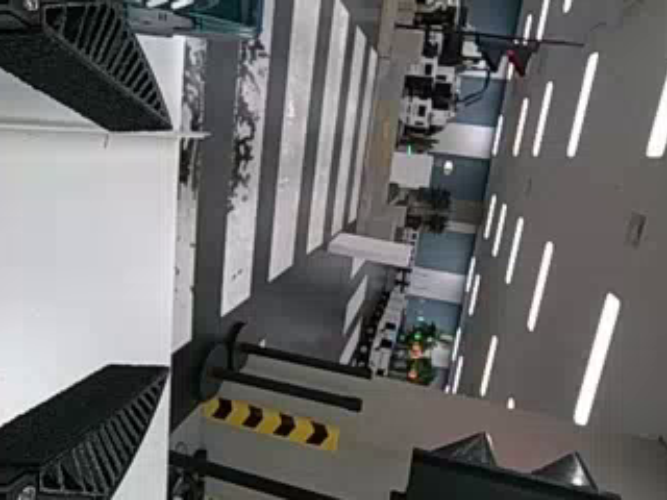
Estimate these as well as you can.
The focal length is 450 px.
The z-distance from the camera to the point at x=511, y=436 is 264.3 cm.
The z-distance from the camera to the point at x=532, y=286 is 666.2 cm.
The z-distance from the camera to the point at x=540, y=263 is 636.0 cm.
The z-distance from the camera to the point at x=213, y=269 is 242.2 cm.
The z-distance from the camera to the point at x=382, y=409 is 275.7 cm.
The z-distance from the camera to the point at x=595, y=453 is 256.9 cm.
